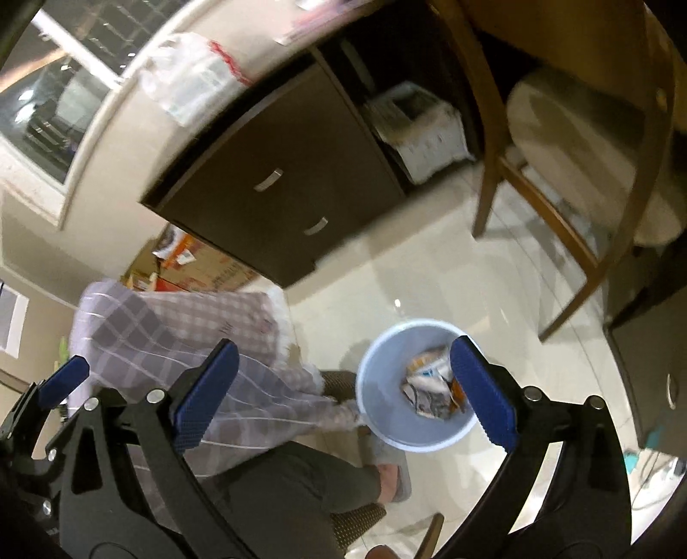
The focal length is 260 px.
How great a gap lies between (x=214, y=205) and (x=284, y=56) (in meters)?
0.41

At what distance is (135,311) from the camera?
0.840ft

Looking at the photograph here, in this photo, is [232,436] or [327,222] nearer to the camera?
[232,436]

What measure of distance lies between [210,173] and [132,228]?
0.85 metres

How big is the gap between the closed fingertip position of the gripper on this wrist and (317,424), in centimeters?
26.4

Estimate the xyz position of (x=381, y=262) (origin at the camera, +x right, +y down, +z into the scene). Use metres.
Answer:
(0.119, -0.010, 0.862)

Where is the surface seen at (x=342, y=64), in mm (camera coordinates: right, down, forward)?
(-10, -711, 745)

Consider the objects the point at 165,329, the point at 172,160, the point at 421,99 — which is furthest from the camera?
the point at 421,99

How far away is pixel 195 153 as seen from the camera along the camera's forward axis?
511mm

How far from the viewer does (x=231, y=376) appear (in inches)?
3.95

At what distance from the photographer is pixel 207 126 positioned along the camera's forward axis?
0.47 m

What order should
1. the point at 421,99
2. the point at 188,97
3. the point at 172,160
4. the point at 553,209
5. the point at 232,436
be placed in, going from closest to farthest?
the point at 232,436
the point at 553,209
the point at 172,160
the point at 188,97
the point at 421,99

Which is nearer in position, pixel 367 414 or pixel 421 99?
pixel 367 414

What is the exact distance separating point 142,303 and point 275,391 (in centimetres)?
23.2

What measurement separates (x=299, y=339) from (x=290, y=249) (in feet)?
1.03

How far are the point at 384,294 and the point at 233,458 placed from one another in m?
0.67

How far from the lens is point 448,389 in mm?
524

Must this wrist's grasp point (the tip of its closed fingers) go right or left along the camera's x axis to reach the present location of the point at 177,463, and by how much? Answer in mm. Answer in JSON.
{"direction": "left", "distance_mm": 42}

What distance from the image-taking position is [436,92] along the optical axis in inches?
27.43

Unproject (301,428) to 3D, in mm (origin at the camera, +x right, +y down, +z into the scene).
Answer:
(-54, 202, 281)

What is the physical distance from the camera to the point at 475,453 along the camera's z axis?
48.9cm

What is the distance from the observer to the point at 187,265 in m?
0.95

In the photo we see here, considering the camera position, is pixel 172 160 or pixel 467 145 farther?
pixel 467 145

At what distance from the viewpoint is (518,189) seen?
0.42 metres

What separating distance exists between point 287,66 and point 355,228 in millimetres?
568

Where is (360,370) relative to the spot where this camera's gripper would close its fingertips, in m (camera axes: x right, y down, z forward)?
(0.028, 0.163, 0.348)

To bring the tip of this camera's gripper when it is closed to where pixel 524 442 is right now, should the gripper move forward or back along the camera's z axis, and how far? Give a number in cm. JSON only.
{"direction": "back", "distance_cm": 8.3}
